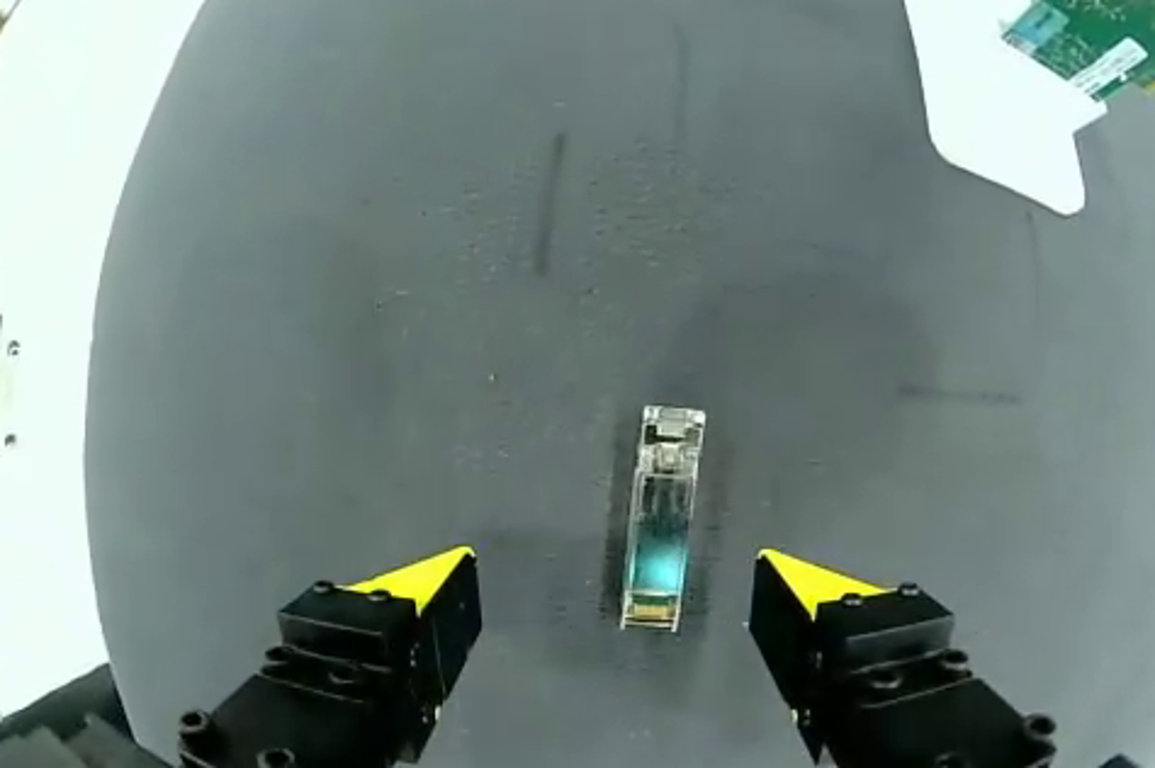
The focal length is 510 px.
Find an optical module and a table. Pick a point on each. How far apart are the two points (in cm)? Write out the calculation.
Optical module: pixel (665, 521), depth ≈ 11.7 cm
Table: pixel (458, 142), depth ≈ 13.0 cm
Gap in the image plane ≈ 11.6 cm
Depth gap = 13.0 − 11.7 = 1.3 cm
Total distance = √(gap in the image plane² + depth gap²) = √(11.6² + 1.3²) = 11.7 cm
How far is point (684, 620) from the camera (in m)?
0.122
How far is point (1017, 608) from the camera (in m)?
0.126
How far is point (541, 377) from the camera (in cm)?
12.6
